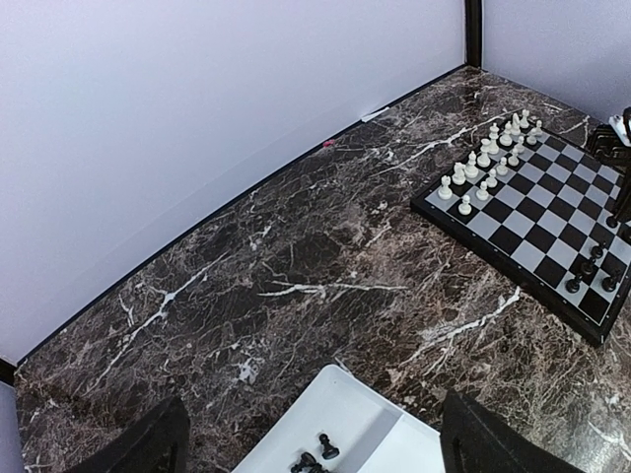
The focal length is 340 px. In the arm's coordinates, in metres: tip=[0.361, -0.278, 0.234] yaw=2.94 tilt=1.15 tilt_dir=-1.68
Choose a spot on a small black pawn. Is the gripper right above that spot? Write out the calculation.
Small black pawn: pixel (329, 452)
Where the gripper would land: (367, 457)
Gap right in the image: about -0.032 m
Gap up in the image: about 0.007 m
Image right, in the arm's axes = (cos(yaw), sin(yaw)) = (cos(2.94), sin(2.94)) = (-0.980, 0.200)
Image up, in the arm's axes = (-sin(yaw), cos(yaw)) = (-0.200, -0.980)
Move = gap right * image right + gap up * image up = -0.032 * (-0.980, 0.200) + 0.007 * (-0.200, -0.980) = (0.030, -0.013) m
Target = tip + move = (0.361, -0.278) + (0.030, -0.013) = (0.391, -0.291) m
Length of the move = sqrt(0.030^2 + (-0.013)^2) = 0.033 m
Lined up (within 0.02 m)? 0.033 >= 0.02, so no
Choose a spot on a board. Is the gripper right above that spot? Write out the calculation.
Board: pixel (539, 224)
Where the gripper would land: (367, 457)
Gap right in the image: about 0.234 m
Gap up in the image: about 0.209 m
Image right, in the arm's axes = (cos(yaw), sin(yaw)) = (cos(2.94), sin(2.94)) = (-0.980, 0.200)
Image up, in the arm's axes = (-sin(yaw), cos(yaw)) = (-0.200, -0.980)
Move = gap right * image right + gap up * image up = 0.234 * (-0.980, 0.200) + 0.209 * (-0.200, -0.980) = (-0.271, -0.158) m
Target = tip + move = (0.361, -0.278) + (-0.271, -0.158) = (0.090, -0.436) m
Length of the move = sqrt((-0.271)^2 + (-0.158)^2) = 0.314 m
Lined up (within 0.02 m)? 0.314 >= 0.02, so no
